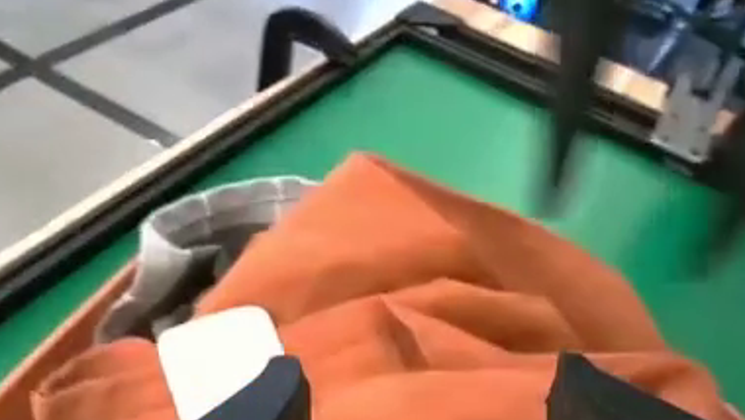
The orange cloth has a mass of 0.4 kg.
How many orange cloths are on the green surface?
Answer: There is one orange cloth.
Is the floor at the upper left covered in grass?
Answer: No, it isn't.
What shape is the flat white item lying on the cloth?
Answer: A rectangle with rounded corners.
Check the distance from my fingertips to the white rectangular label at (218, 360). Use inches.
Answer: 4.6 inches
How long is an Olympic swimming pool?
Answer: An Olympic swimming pool is 50 metres long.
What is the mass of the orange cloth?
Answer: 0.4 kg
